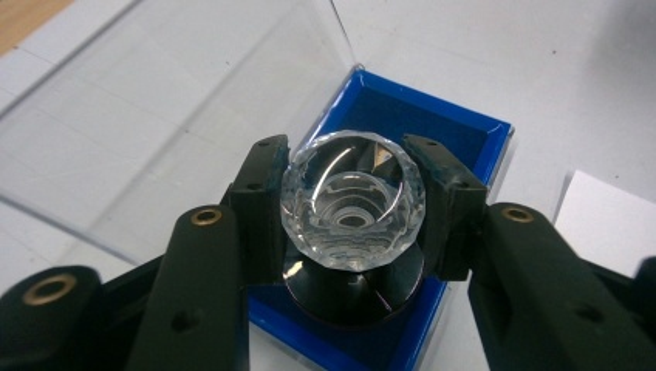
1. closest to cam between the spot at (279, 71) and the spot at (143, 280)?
Going with the spot at (143, 280).
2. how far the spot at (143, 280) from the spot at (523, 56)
About 22.4 cm.
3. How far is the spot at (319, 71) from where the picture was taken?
About 20.2 cm from the camera.
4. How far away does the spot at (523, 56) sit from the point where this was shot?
About 19.9 cm.
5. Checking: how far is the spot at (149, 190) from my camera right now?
Roughly 17.2 cm.
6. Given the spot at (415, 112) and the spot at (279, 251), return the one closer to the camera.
The spot at (279, 251).
